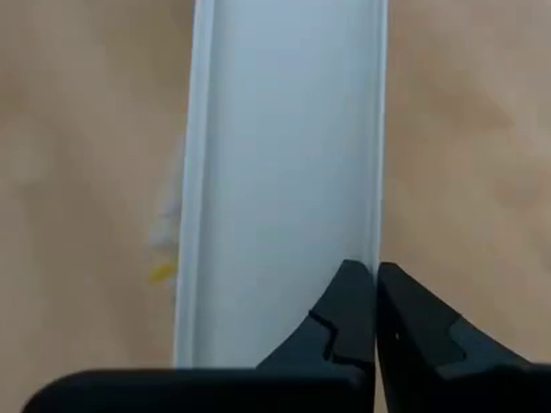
Question: Camera-to-surface at (473, 24) range?
Answer: 23.3 cm

Question: What distance is the surface at (482, 58) from the camera at?
Answer: 22.5 cm

Question: How far is the surface at (377, 355) from where the picture was taken?
Answer: 9.1 cm

Question: What distance is there between the surface at (484, 155) and the surface at (473, 24)?
Answer: 8.1 cm

Question: Is the surface at (488, 138) further away from the camera than the surface at (146, 4)?
Answer: Nope

Question: The surface at (288, 122) vs the surface at (484, 155): is the first one nearer the camera?
Answer: Yep

